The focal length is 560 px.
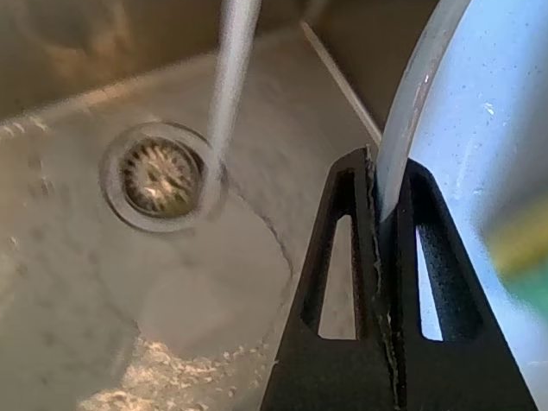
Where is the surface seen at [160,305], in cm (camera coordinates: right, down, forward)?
(-10.5, 9.3, 53.9)

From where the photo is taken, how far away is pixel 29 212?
0.53m

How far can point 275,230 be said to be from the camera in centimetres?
59.2

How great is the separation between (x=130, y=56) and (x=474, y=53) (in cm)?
47.7

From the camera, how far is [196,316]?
0.54 meters

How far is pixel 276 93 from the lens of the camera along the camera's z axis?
2.123 feet

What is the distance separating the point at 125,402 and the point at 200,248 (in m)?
0.15

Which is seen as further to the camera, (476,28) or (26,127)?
(26,127)

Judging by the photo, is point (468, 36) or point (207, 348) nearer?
point (468, 36)

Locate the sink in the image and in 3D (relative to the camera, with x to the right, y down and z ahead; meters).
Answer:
(25, 240), at (-0.221, 0.031, 0.525)

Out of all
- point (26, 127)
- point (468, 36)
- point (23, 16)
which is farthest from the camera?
point (26, 127)

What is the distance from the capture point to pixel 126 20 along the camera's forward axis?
514 mm

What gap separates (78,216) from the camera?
1.792ft

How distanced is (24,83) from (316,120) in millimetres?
299

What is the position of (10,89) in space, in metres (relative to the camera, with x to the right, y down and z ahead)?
(-0.228, -0.102, 0.509)

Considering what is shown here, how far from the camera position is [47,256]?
52.6 cm

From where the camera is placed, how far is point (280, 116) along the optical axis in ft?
2.09
